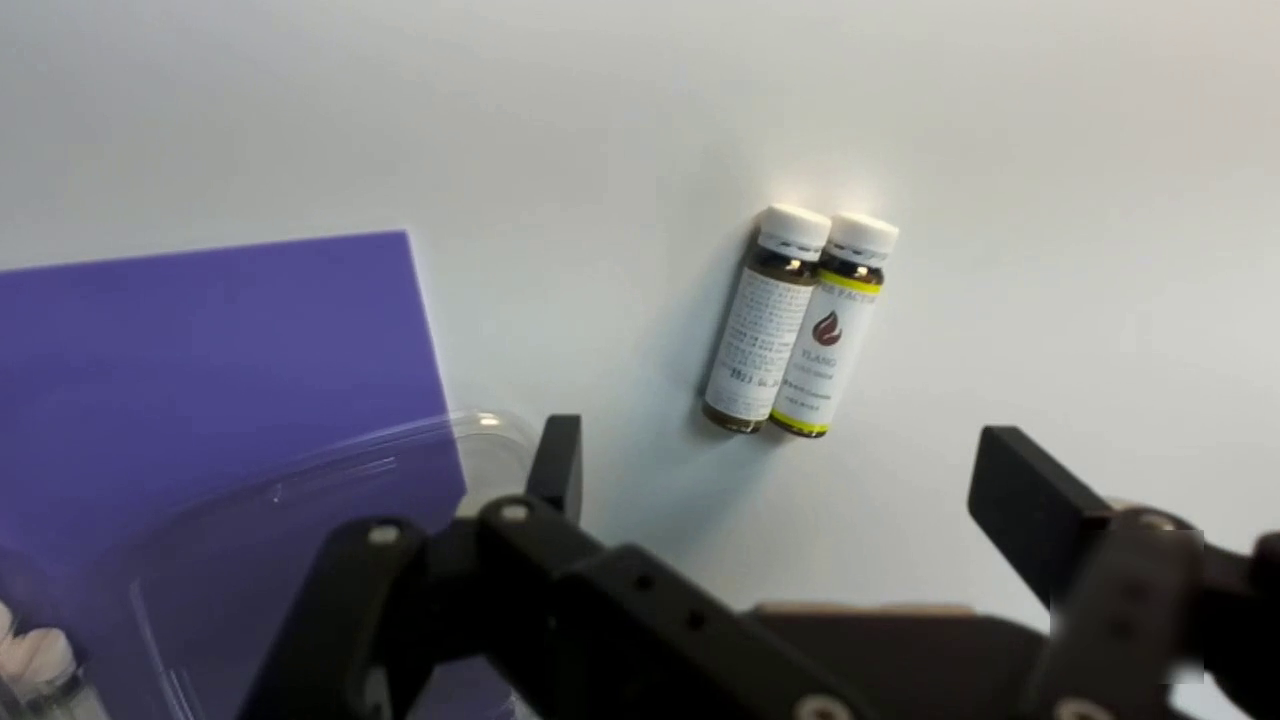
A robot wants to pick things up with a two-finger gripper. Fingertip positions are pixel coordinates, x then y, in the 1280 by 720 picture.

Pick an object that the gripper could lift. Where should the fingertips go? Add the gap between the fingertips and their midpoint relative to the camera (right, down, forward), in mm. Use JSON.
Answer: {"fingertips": [[698, 299], [871, 337]], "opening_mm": 69, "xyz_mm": [52, -16, 265]}

